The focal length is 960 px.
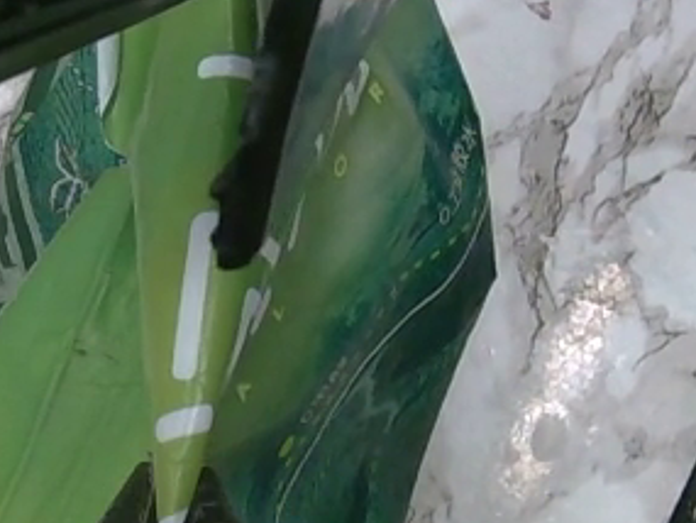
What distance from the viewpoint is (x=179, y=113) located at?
5.04 inches

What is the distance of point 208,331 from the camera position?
11.8 cm

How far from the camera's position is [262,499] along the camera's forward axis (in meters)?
0.17

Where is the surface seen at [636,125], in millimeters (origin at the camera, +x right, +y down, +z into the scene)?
(96, -45, 344)

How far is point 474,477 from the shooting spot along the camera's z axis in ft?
1.00

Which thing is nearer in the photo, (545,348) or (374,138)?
(374,138)

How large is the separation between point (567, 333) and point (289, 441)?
166 millimetres

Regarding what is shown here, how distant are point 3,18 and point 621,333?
11.38 inches

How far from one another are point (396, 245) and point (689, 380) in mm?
173

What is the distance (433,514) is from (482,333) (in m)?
0.06

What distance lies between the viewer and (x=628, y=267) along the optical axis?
1.082 feet

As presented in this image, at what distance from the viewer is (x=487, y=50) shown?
1.133ft

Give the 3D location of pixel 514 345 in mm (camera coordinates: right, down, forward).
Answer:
(53, 28, 318)

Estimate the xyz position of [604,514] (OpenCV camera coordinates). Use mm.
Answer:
(80, 80, 307)

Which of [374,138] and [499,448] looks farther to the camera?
[499,448]

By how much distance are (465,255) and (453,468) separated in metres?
0.11

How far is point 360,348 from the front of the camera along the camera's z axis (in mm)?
191

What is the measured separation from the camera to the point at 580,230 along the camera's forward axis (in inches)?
13.05

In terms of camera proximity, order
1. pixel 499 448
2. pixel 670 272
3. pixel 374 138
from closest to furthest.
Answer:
1. pixel 374 138
2. pixel 499 448
3. pixel 670 272

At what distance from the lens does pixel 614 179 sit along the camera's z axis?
338mm

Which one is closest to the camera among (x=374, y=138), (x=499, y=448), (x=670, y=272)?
(x=374, y=138)

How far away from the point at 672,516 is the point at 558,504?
40 mm

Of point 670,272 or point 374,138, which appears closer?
point 374,138
